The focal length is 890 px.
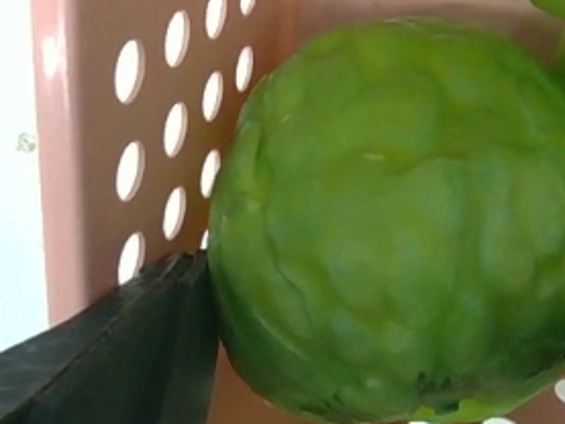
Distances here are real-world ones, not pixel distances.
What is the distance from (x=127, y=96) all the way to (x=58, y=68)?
16 millimetres

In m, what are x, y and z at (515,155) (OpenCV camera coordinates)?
(0.034, -0.008, 0.124)

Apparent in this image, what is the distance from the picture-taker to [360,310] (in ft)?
0.40

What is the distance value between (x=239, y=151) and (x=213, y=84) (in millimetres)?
19

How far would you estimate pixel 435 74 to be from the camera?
0.13 meters

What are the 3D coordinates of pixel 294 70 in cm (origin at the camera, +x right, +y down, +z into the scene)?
(0.2, -2.3, 14.2)

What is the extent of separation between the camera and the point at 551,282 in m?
0.12

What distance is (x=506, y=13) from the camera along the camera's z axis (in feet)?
0.57

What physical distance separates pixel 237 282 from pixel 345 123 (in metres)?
0.03

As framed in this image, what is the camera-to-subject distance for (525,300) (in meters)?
0.12

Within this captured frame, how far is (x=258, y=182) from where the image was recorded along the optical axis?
0.13 m

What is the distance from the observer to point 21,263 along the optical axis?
233 millimetres

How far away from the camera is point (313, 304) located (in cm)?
12.5

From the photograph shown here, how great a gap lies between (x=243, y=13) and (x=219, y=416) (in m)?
0.07

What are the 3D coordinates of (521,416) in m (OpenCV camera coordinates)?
(0.049, 0.042, 0.178)

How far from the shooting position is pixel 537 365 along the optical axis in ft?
0.42
